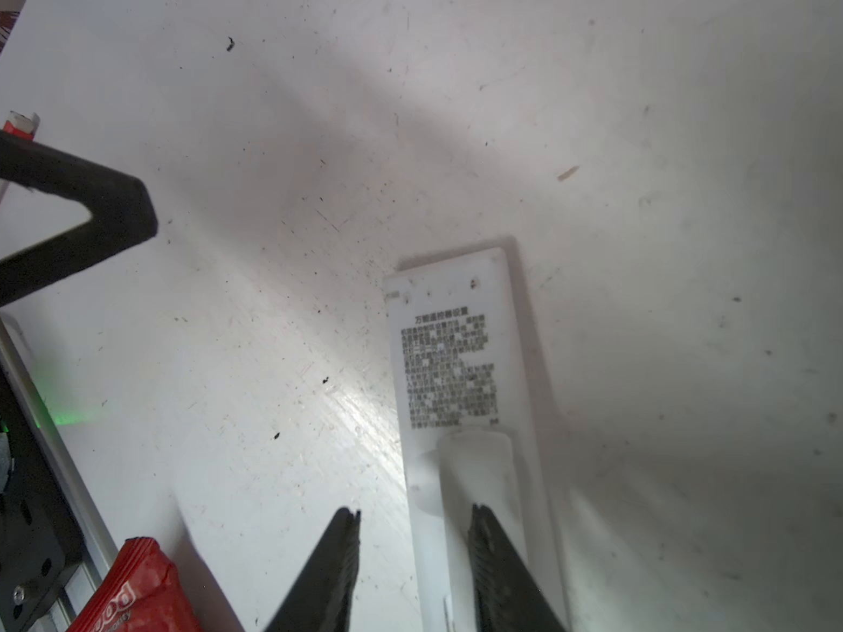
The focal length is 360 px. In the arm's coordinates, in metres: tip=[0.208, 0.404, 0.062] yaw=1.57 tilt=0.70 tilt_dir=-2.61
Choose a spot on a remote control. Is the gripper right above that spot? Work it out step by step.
Remote control: pixel (457, 335)
Spot straight below the gripper: (444, 488)
Gap right in the picture ≈ 0.005 m
Gap up in the picture ≈ 0.048 m
Picture right, in the arm's axes = (cos(yaw), sin(yaw)) = (cos(1.57), sin(1.57)) = (0.001, 1.000)
Picture up, in the arm's axes = (-sin(yaw), cos(yaw)) = (-1.000, 0.001)
Move = gap right * picture right + gap up * picture up = 0.005 * (0.001, 1.000) + 0.048 * (-1.000, 0.001) = (-0.048, 0.005) m
Goal = tip + move = (0.208, 0.404) + (-0.048, 0.005) = (0.160, 0.409) m
Length of the move = sqrt((-0.048)^2 + 0.005^2) = 0.048 m
Lined up (within 0.02 m)? 0.048 >= 0.02, so no
